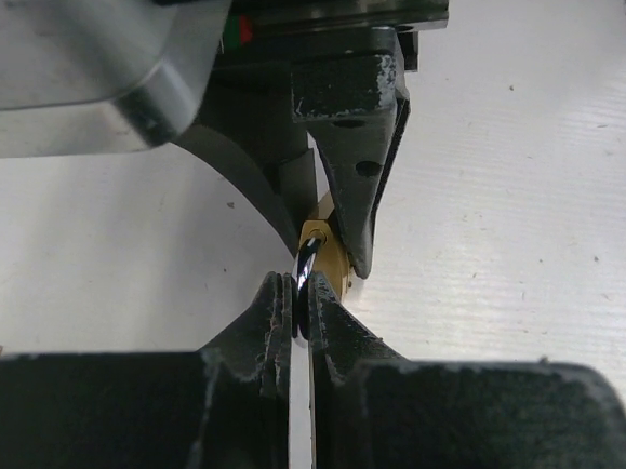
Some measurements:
[request] Where along the depth axis is the surface at (58, 285), counting from the camera (cm)?
[reply] 20
[request] At what distance from the camera does the surface at (403, 318) appear (cm)?
[reply] 20
[request] What is the direct line distance between the surface at (532, 155) and the surface at (565, 156) (cm)?
[reply] 2
[request] Along the viewing direction, how far away is the surface at (437, 148) (cm)?
[reply] 24
[request] Which object, the surface at (351, 182) or the surface at (554, 68), has more distance to the camera?
[reply] surface at (554, 68)
[request] does the surface at (532, 155) exceed 50cm in distance from the camera
[reply] Nope.
